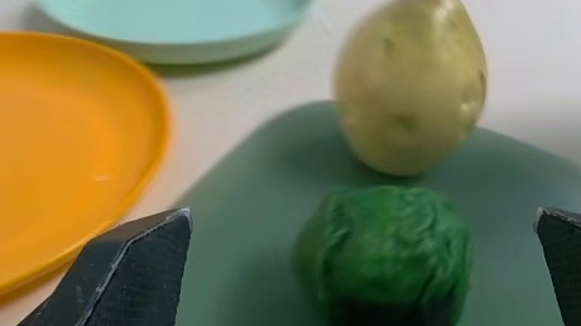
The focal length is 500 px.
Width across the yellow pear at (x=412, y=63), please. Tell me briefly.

Maybe 72 millimeters.

